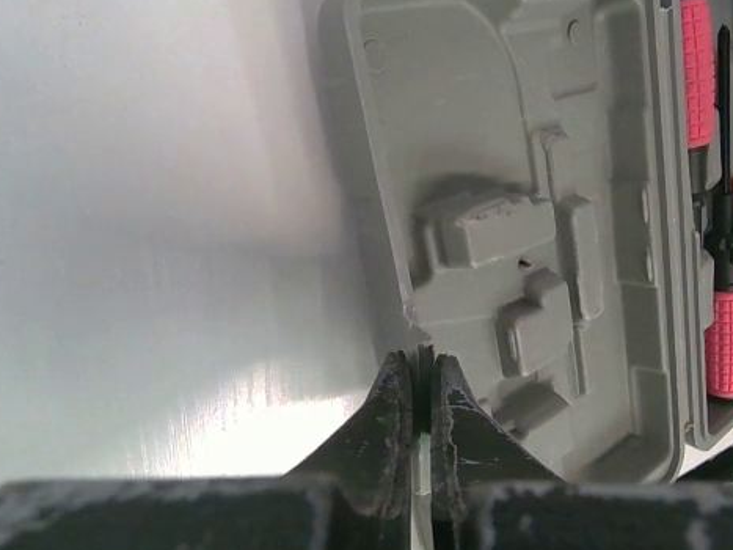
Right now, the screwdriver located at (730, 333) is 7.1 inches from the gripper tips.
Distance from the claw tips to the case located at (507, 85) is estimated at 3.7 inches.
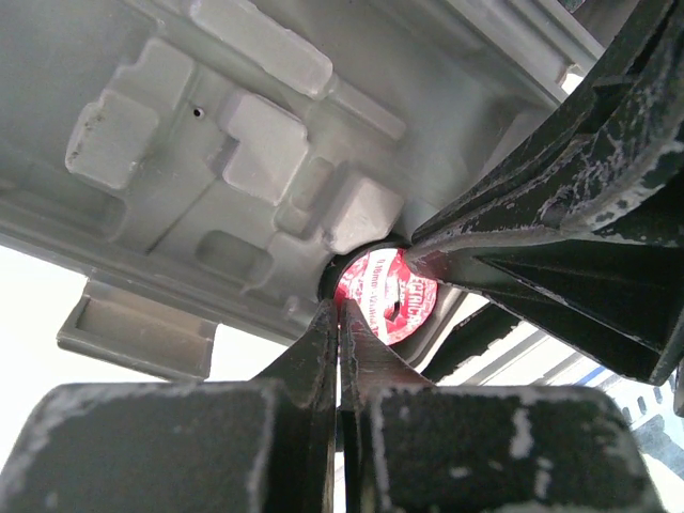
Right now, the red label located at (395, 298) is 0.9 inches from the gripper tips.
